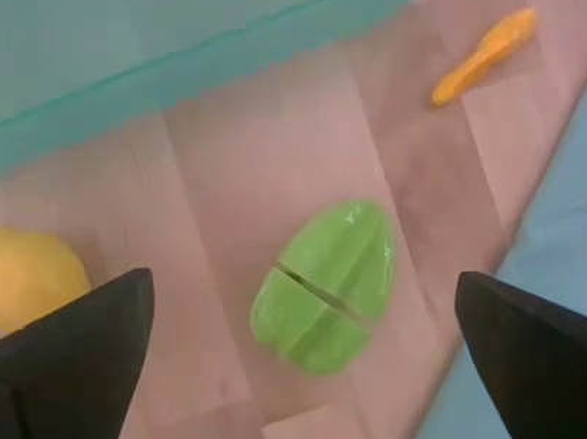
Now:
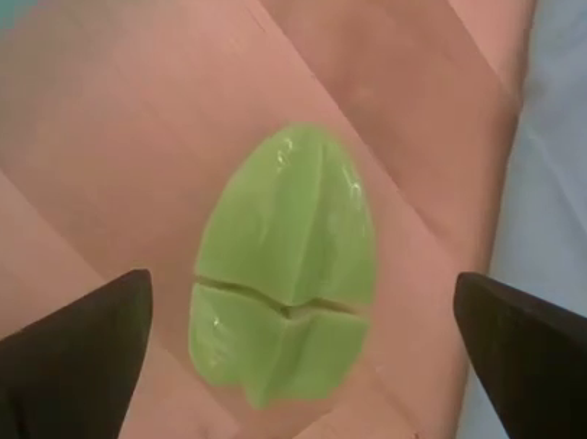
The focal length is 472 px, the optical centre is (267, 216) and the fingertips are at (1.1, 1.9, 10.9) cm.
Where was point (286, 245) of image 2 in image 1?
[337, 264]
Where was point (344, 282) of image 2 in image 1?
[362, 301]
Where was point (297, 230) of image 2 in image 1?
[346, 259]
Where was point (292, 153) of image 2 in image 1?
[360, 214]
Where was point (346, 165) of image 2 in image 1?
[387, 236]
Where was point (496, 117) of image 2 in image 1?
[493, 250]
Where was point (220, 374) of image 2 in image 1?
[268, 331]
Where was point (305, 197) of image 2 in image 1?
[357, 243]
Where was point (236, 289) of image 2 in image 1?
[298, 280]
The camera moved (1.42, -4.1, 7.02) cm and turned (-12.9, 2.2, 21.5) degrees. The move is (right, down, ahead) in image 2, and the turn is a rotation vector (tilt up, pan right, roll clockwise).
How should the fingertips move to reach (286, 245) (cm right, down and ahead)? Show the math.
Match in image 1: (337, 264)
Lens distortion: small
With the camera's turn undone = (337, 264) rotated by (12.9, -2.2, -21.5) degrees = (312, 134)
Parallax in y = 134 - 245 = -111 px
Pixels from centre = 134 - 216 = -82 px
Depth = (focal length · move down - pixels from centre · move ahead) / parallax = (472 · (-4.1) - (-82) · 7.02) / (-111) = (-1935.2 - (-575.64)) / (-111) = -1359.56 / (-111) = 12.2 cm
Right of the camera = (x - centre x) · depth / focal length = (286 - 267) · 12.2 / 472 = 0.5 cm
Down from the camera = (y - centre y) · depth / focal length = (245 - 216) · 12.2 / 472 = 0.7 cm
Offset = (right, down, depth) - fingertips = (0.5, 0.7, 12.2) - (1.1, 1.9, 10.9) = (-0.6, -1.2, 1.3) cm
Between the fingers? no
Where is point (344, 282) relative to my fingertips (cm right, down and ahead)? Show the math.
Match in image 1: (362, 301)
Lens distortion: small
With the camera's turn undone = (362, 301) rotated by (12.9, -2.2, -21.5) degrees = (348, 159)
Parallax in y = 159 - 282 = -123 px
Pixels from centre = 159 - 216 = -57 px
Depth = (focal length · move down - pixels from centre · move ahead) / parallax = (472 · (-4.1) - (-57) · 7.02) / (-123) = (-1935.2 - (-400.14)) / (-123) = -1535.06 / (-123) = 12.5 cm
Right of the camera = (x - centre x) · depth / focal length = (344 - 267) · 12.5 / 472 = 2.0 cm
Down from the camera = (y - centre y) · depth / focal length = (282 - 216) · 12.5 / 472 = 1.7 cm
Offset = (right, down, depth) - fingertips = (2.0, 1.7, 12.5) - (1.1, 1.9, 10.9) = (0.9, -0.2, 1.6) cm
Between the fingers? no
